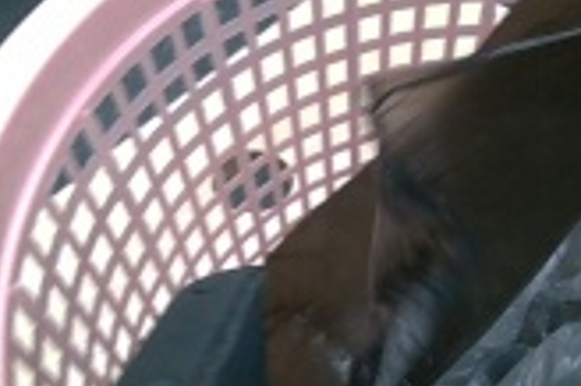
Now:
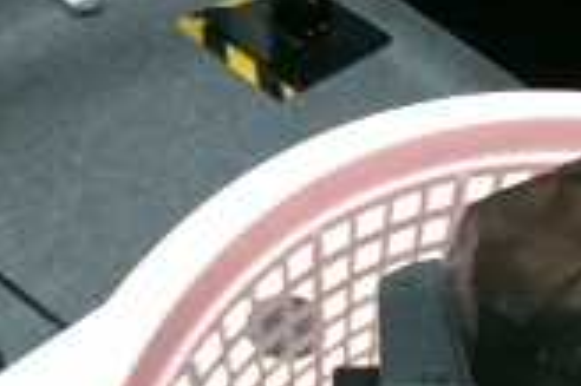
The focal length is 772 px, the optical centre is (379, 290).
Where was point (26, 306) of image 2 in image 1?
hidden
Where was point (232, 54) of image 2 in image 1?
out of view
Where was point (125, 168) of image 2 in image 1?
hidden
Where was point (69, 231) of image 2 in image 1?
hidden
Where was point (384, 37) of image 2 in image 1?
out of view
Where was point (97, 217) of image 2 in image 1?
hidden
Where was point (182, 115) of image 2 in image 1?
hidden
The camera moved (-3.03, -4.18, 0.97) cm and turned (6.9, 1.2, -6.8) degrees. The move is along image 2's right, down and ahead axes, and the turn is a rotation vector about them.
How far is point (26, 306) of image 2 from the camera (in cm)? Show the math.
Match in image 1: hidden, so can't triangulate
Estimated depth ≈ 121.5 cm
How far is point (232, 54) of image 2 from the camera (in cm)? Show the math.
Match in image 1: out of view, so can't triangulate
Estimated depth ≈ 167.6 cm
